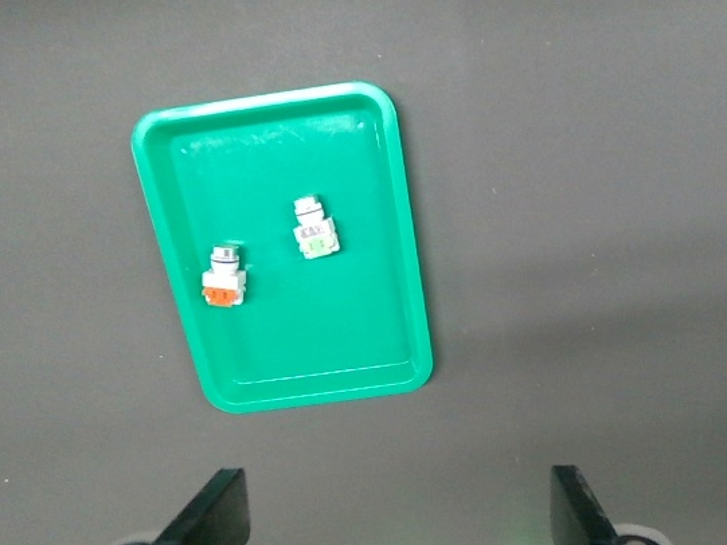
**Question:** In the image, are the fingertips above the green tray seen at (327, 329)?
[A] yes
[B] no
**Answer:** B

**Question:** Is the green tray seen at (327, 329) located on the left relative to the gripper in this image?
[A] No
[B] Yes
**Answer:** B

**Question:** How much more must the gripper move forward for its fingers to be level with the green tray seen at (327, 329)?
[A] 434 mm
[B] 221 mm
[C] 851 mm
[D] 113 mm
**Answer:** A

